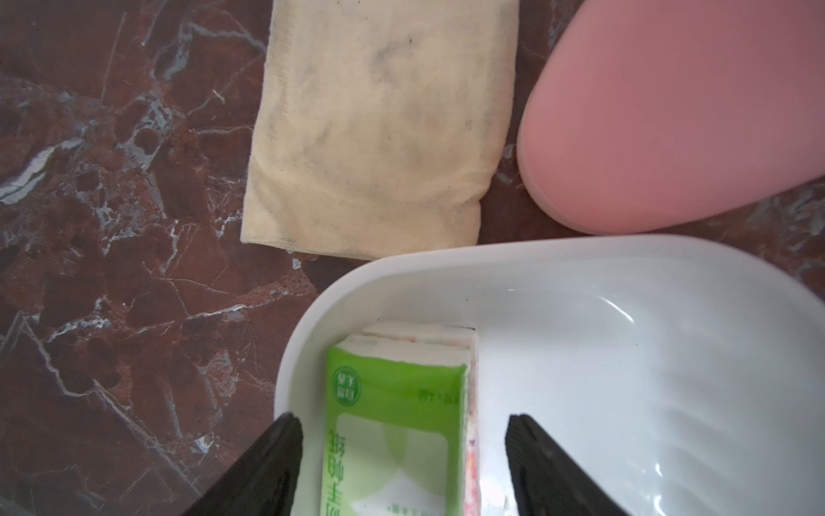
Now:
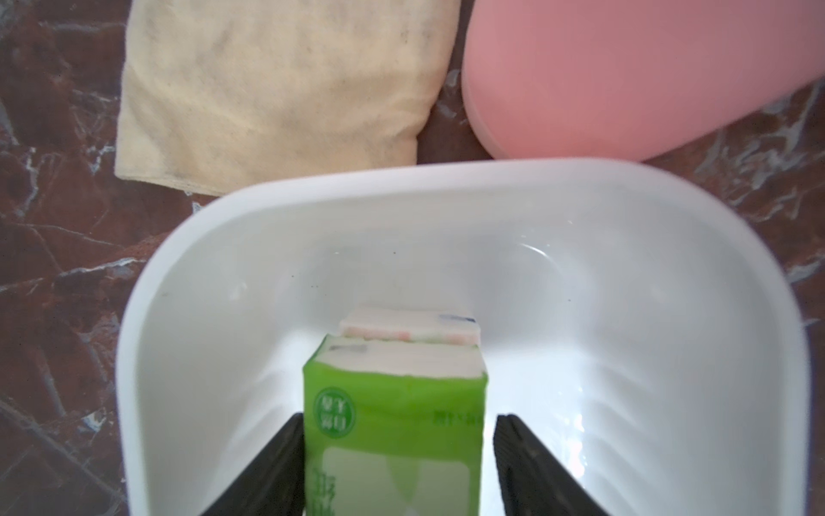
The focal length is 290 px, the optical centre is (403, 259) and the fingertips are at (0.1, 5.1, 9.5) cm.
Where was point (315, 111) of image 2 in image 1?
[395, 184]
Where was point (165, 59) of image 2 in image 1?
[280, 152]
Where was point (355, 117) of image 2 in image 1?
[428, 188]
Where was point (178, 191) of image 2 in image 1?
[281, 250]
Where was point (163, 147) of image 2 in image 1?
[278, 218]
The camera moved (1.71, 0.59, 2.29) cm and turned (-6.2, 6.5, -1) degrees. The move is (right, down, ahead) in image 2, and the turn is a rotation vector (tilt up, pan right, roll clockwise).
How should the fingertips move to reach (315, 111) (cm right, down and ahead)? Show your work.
Same point in image 1: (395, 184)
Lens distortion: small
Without the rotation = (395, 184) rotated by (6.2, -6.5, 1) degrees = (363, 148)
Shift in x = 363 - 315 = 48 px
Pixels from centre = 363 - 403 = -40 px
Depth = (focal length × move right - pixels from centre × move ahead) / shift = (290 × 1.71 - (-40) × 2.29) / 48 = (495.9 - (-91.6)) / 48 = 587.5 / 48 = 12.2 cm
Right of the camera ≈ -3.7 cm
Down from the camera ≈ -5.8 cm
From the fingertips = (right, down, depth) - fingertips = (-3.7, -5.8, 12.2) - (0.1, 5.1, 9.5) = (-3.8, -10.9, 2.7) cm
Would the fingertips close on that exact spot? no
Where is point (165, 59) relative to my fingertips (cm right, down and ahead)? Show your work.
Same point in image 1: (280, 152)
Lens distortion: small
Without the rotation = (280, 152) rotated by (6.2, -6.5, 1) degrees = (234, 104)
Shift in x = 234 - 165 = 69 px
Pixels from centre = 234 - 403 = -169 px
Depth = (focal length × move right - pixels from centre × move ahead) / shift = (290 × 1.71 - (-169) × 2.29) / 69 = (495.9 - (-387.01)) / 69 = 882.91 / 69 = 12.8 cm
Right of the camera ≈ -10.5 cm
Down from the camera ≈ -8.3 cm
From the fingertips = (right, down, depth) - fingertips = (-10.5, -8.3, 12.8) - (0.1, 5.1, 9.5) = (-10.6, -13.4, 3.3) cm
Would the fingertips close on that exact spot? no
